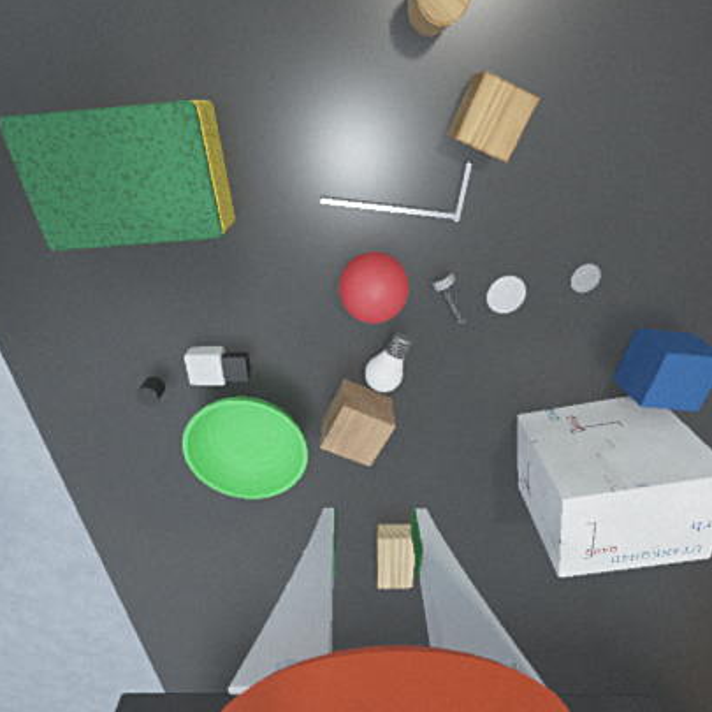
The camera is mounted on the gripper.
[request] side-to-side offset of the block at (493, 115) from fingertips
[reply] Maybe 66 mm to the right.
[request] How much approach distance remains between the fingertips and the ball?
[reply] 174 mm from the fingertips.
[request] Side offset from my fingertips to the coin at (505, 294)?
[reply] 99 mm to the right.
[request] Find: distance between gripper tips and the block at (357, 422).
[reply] Something like 197 mm.
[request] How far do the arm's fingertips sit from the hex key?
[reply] 218 mm, roughly.
